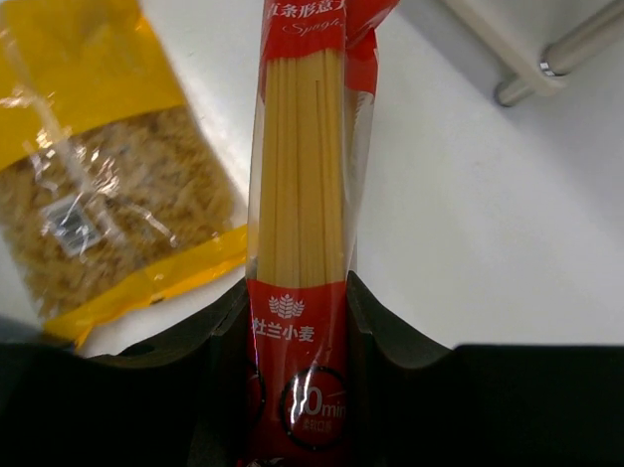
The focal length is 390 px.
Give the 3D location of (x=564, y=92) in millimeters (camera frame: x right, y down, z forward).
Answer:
(247, -138, 372)

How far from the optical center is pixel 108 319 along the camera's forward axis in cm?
30.1

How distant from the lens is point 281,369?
110mm

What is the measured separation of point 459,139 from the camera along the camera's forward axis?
0.36 metres

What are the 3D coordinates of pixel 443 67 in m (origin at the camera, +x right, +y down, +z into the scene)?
(0.124, -0.157, 0.361)

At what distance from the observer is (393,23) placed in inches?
14.15

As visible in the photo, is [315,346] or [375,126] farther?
[375,126]

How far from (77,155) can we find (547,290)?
16.09 inches

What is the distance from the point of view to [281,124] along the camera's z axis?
0.434 ft

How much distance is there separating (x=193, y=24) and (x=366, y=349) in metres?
0.36

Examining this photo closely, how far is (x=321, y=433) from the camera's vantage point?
106 millimetres

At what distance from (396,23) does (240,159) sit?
19.5cm

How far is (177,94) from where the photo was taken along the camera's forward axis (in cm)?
31.5

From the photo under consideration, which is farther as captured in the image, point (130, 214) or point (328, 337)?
point (130, 214)

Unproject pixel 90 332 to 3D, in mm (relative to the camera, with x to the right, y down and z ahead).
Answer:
(-181, 81, 319)

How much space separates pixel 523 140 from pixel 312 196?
322 millimetres

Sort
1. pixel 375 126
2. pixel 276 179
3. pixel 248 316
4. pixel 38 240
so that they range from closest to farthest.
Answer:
pixel 248 316 < pixel 276 179 < pixel 38 240 < pixel 375 126

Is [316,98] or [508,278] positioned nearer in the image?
[316,98]

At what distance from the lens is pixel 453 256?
1.157 ft

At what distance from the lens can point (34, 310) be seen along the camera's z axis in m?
0.32

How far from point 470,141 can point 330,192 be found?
0.28 m

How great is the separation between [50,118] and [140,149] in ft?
0.20

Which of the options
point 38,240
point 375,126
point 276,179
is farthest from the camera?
point 375,126
